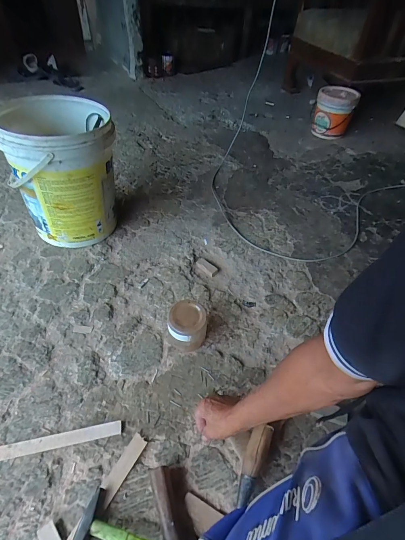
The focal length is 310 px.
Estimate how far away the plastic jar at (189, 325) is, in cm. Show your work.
Edges: (187, 299), (187, 351)
Actual size: about 12.8 cm
Size in the image = 351 - 299 = 52 px
Distance = focal length * actual size / size in the image = 310 * 12.8 / 52 = 76.3 cm
